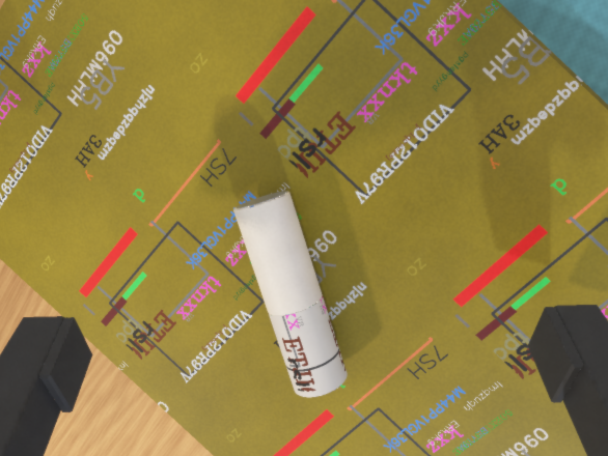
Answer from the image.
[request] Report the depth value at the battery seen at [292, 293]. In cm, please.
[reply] 11.9 centimeters.
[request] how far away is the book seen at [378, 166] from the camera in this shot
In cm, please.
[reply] The book seen at [378, 166] sits about 12.2 centimeters away.
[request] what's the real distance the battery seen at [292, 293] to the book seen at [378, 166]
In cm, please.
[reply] I get 3.7 centimeters.
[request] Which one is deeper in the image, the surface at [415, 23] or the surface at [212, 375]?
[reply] The surface at [212, 375] sits farther back.
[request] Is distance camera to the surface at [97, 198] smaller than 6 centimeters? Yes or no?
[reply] No.
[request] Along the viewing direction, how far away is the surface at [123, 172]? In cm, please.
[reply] 13.5 centimeters from the camera.
